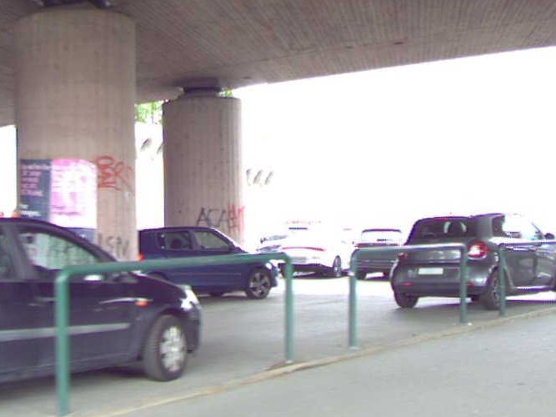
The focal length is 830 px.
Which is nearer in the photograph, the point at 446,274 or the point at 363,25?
the point at 446,274

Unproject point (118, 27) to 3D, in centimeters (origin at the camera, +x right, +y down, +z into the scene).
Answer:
(-240, -268, 1255)

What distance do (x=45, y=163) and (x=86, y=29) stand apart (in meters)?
2.03

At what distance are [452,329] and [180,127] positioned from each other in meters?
10.1

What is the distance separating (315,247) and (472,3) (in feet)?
38.6

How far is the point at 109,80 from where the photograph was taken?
12.3 metres

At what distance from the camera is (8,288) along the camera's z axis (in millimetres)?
5935

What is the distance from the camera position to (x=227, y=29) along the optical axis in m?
16.1

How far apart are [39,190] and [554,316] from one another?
7294 mm

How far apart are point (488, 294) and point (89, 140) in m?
6.45

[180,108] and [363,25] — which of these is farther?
[180,108]

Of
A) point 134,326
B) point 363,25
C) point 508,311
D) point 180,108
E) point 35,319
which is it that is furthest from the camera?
point 180,108

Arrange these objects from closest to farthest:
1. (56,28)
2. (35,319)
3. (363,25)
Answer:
(35,319) → (56,28) → (363,25)

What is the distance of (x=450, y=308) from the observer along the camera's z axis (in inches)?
536

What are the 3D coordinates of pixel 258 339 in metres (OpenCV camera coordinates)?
(-0.24, 1.47, 9.87)

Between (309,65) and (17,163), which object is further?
(309,65)

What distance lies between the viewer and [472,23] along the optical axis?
57.3 ft

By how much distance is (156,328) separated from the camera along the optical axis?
7200 millimetres

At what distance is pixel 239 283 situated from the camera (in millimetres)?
16752

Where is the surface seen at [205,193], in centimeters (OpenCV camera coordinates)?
(-165, -32, 1902)

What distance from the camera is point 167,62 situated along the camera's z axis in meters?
17.9

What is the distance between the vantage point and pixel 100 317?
21.8 feet

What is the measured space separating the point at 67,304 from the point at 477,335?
19.0 ft
